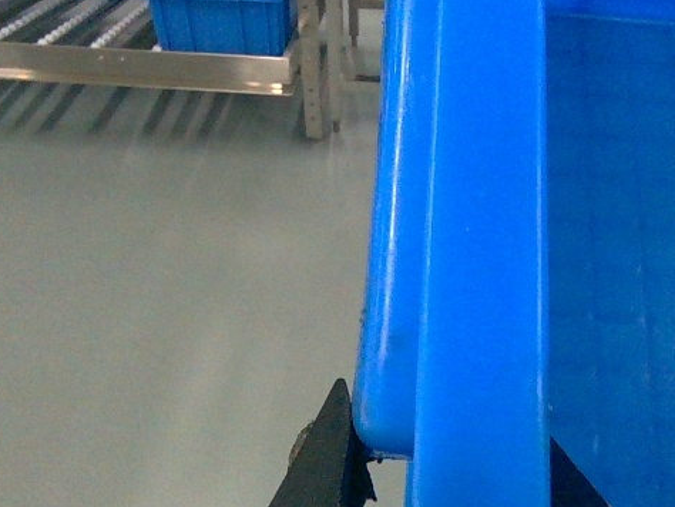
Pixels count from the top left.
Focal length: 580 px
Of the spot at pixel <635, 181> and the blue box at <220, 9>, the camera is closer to the spot at pixel <635, 181>.
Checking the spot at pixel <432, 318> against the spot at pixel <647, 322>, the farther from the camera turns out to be the spot at pixel <647, 322>.
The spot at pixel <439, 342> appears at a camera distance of 6.6 cm.
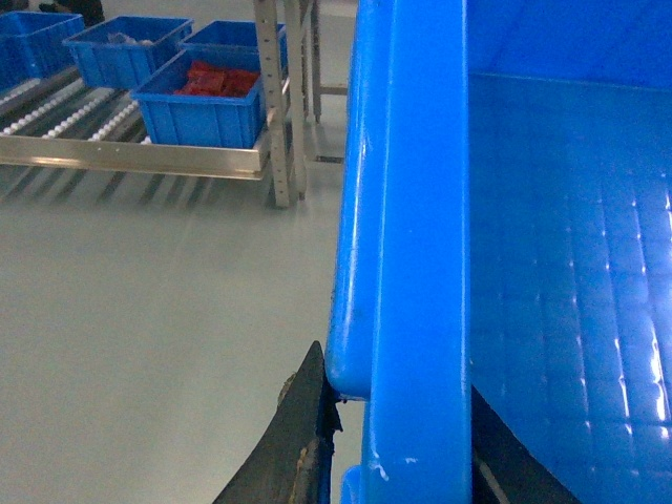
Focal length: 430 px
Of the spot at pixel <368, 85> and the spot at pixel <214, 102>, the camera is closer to the spot at pixel <368, 85>.
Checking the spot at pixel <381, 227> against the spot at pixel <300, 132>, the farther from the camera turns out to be the spot at pixel <300, 132>.
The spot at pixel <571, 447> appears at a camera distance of 21.1 cm.
